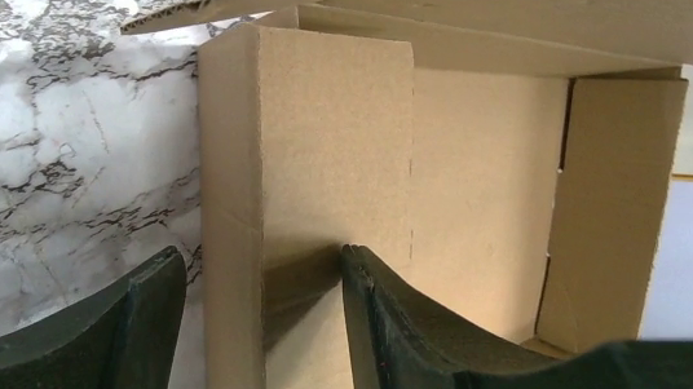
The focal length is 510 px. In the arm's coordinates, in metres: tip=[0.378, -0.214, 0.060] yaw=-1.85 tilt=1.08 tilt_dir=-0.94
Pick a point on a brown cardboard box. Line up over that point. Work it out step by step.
Brown cardboard box: at (464, 100)
Spot straight below the gripper: (262, 257)
Error right in the picture ~ 0.161 m
Error up in the picture ~ 0.055 m
Picture right, in the arm's axes = (cos(yaw), sin(yaw)) = (cos(-1.85), sin(-1.85)) = (-0.276, -0.961)
Picture up, in the arm's axes = (-sin(yaw), cos(yaw)) = (0.961, -0.276)
Move = error right * picture right + error up * picture up = 0.161 * (-0.276, -0.961) + 0.055 * (0.961, -0.276) = (0.008, -0.170) m
New position = tip + move = (0.378, -0.214) + (0.008, -0.170) = (0.386, -0.384) m
Length of the move = sqrt(0.008**2 + (-0.170)**2) = 0.170 m
Lined up before moving (within 0.02 m)? 0.170 >= 0.02, so no
